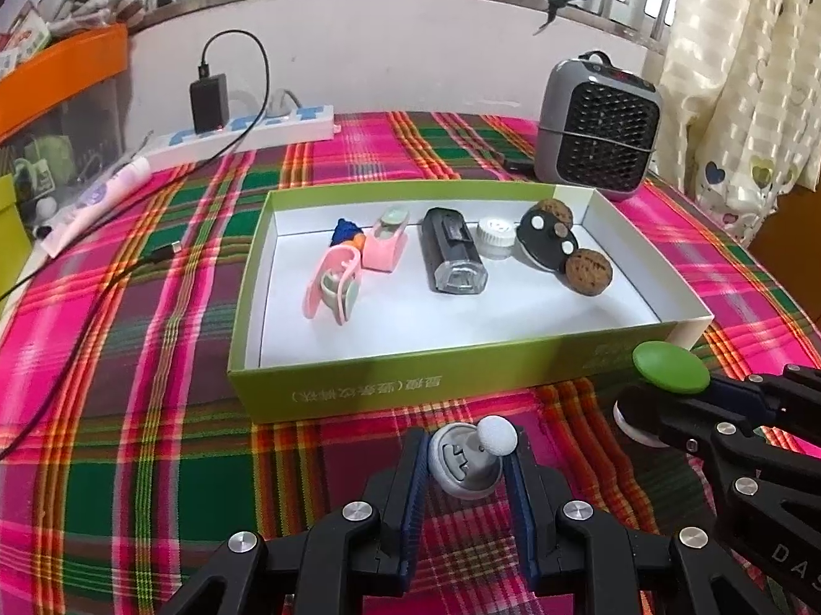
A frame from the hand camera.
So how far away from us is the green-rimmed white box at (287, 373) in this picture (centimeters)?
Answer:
12.4
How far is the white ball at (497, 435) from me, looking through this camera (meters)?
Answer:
0.103
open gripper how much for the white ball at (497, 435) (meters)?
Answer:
0.011
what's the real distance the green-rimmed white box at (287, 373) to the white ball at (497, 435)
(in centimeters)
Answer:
7.6
